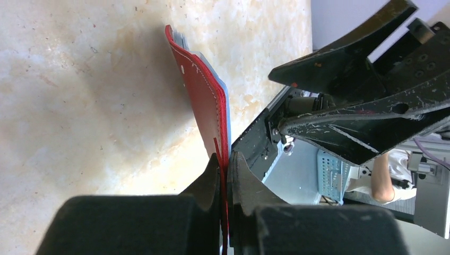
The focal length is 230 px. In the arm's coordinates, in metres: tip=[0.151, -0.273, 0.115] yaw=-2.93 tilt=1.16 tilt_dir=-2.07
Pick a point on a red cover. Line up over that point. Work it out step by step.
Red cover: at (205, 90)
Spot straight below the gripper: (134, 142)
Gap right in the picture ≈ -0.024 m (measured parallel to the ground, though from here the point appears right of the landing spot)
Gap up in the picture ≈ 0.042 m
Picture right, in the arm's axes = (cos(yaw), sin(yaw)) = (cos(-2.93), sin(-2.93)) = (-0.978, -0.210)
Picture up, in the arm's axes = (-sin(yaw), cos(yaw)) = (0.210, -0.978)
Move = gap right · picture right + gap up · picture up = -0.024 · (-0.978, -0.210) + 0.042 · (0.210, -0.978) = (0.032, -0.036) m
Goal = tip + move = (0.151, -0.273) + (0.032, -0.036) = (0.183, -0.309) m
Length of the move = √(0.032² + (-0.036)²) = 0.048 m
Already lined up (within 0.02 m)? 0.048 ≥ 0.02, so no
